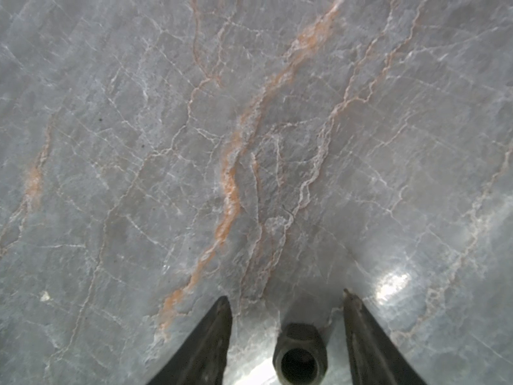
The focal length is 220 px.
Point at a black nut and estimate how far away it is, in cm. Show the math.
Location: (300, 353)
Opposite edges: (273, 354), (326, 354)
Size in pixels = 326 − 273 = 53 px
Real size ≈ 2.2 cm
Distance from the camera = focal length × real size / size in pixels = 220 × 2.2 / 53 = 9.1 cm
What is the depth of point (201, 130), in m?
0.105
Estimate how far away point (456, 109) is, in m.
0.090
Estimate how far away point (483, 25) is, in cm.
8.9
